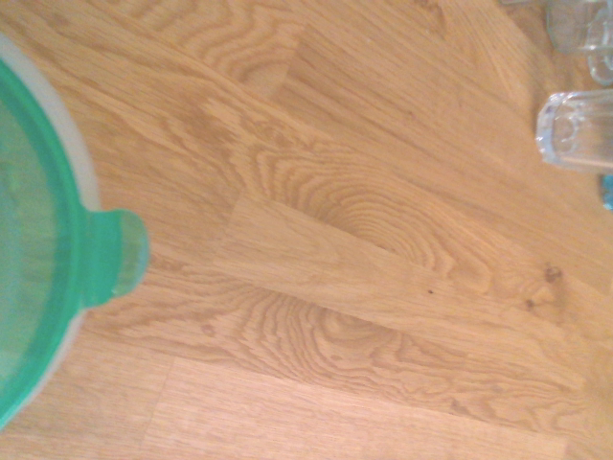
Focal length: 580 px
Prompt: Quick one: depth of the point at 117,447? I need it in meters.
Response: It's roughly 0.311 m from the lens.

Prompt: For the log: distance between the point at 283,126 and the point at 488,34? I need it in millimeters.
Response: Estimated: 198 mm.

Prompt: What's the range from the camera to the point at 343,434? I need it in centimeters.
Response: Somewhere near 40.2 cm.

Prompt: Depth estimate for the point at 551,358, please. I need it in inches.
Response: Its depth is about 21.4 in.

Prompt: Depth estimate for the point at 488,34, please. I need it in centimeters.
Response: 44.1 cm, roughly.

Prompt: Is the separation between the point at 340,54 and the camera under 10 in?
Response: No

